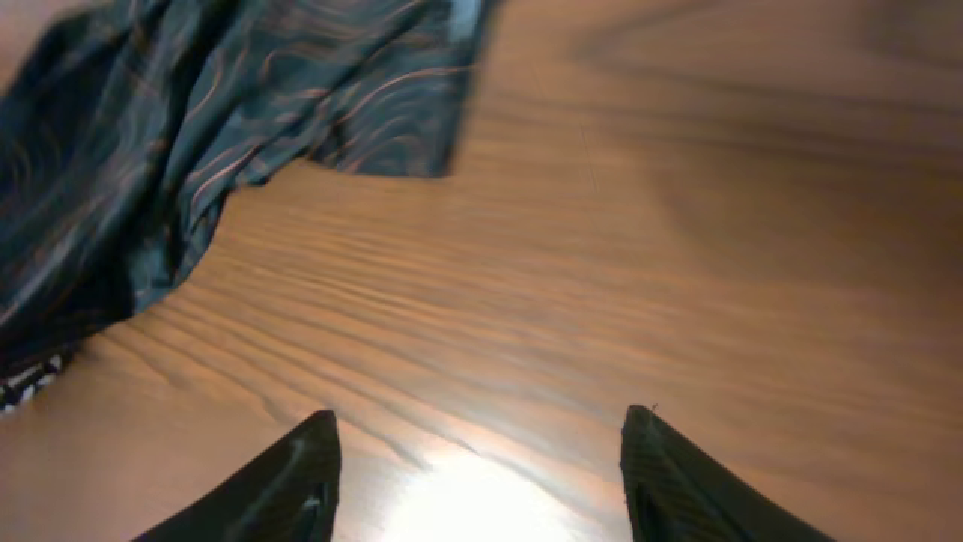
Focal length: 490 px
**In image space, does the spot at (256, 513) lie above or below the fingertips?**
below

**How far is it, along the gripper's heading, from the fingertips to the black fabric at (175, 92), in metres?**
0.312 metres

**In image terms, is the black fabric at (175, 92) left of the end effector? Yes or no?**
yes

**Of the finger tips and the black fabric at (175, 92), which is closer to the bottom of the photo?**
the finger tips

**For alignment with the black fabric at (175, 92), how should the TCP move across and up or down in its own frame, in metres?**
left by 0.229 metres, up by 0.041 metres

